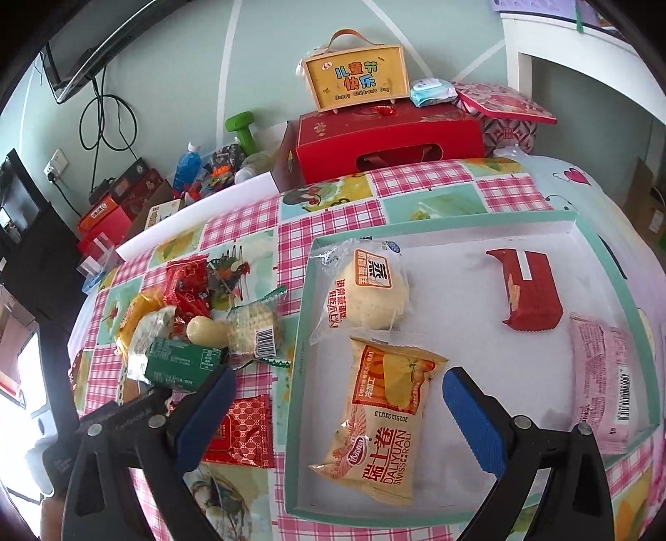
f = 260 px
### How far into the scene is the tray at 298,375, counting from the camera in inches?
From the lens, the tray at 298,375 is about 6.8 inches away.

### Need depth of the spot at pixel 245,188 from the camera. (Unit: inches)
Measured from the camera, the spot at pixel 245,188 is 14.0 inches away.

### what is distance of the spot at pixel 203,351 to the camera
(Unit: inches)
The spot at pixel 203,351 has a depth from the camera of 7.9 inches.

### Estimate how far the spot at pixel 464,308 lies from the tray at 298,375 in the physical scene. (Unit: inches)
Going straight from the tray at 298,375 to the spot at pixel 464,308 covers 5.4 inches.

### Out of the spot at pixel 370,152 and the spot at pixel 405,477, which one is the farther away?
Ranking the spot at pixel 370,152 and the spot at pixel 405,477 by depth, the farther comes out as the spot at pixel 370,152.

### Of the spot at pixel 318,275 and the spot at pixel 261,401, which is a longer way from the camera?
Of the spot at pixel 318,275 and the spot at pixel 261,401, the more remote from the camera is the spot at pixel 318,275.

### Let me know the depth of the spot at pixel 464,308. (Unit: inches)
The range from the camera to the spot at pixel 464,308 is 7.3 inches.

